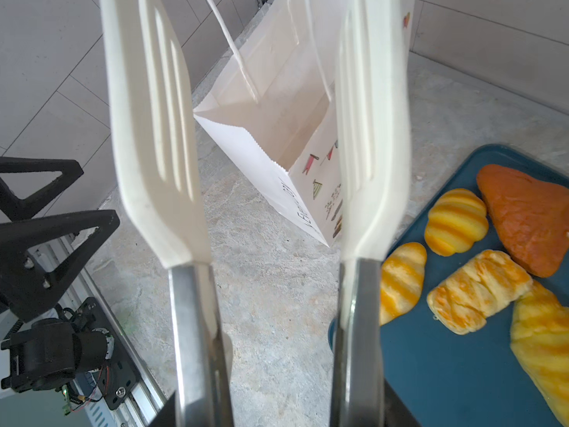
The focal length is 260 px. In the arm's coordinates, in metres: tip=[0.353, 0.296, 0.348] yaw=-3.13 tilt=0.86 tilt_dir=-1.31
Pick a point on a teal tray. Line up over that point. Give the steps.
Teal tray: pixel (459, 380)
Where the gripper would land: (337, 329)
Offset right in the picture ≈ 0.150 m
Offset up in the picture ≈ -0.057 m
Picture right, in the arm's axes = (cos(yaw), sin(yaw)) = (cos(-3.13), sin(-3.13)) = (-1.000, -0.012)
Picture up, in the arm's axes = (-sin(yaw), cos(yaw)) = (0.012, -1.000)
Move = offset right × picture right + offset up × picture up = 0.150 × (-1.000, -0.012) + (-0.057) × (0.012, -1.000) = (-0.151, 0.055) m
Goal = tip + move = (0.353, 0.296) + (-0.151, 0.055) = (0.202, 0.351) m
Length of the move = √((-0.151)² + 0.055²) = 0.161 m
Already lined up (within 0.02 m)? 0.161 ≥ 0.02, so no
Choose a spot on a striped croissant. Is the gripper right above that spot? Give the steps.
Striped croissant: pixel (557, 347)
Where the gripper would land: (337, 329)
Offset right in the picture ≈ 0.236 m
Offset up in the picture ≈ -0.014 m
Picture right, in the arm's axes = (cos(yaw), sin(yaw)) = (cos(-3.13), sin(-3.13)) = (-1.000, -0.012)
Picture up, in the arm's axes = (-sin(yaw), cos(yaw)) = (0.012, -1.000)
Move = offset right × picture right + offset up × picture up = 0.236 × (-1.000, -0.012) + (-0.014) × (0.012, -1.000) = (-0.236, 0.011) m
Goal = tip + move = (0.353, 0.296) + (-0.236, 0.011) = (0.117, 0.307) m
Length of the move = √((-0.236)² + 0.011²) = 0.236 m
Lined up (within 0.02 m)? 0.236 ≥ 0.02, so no
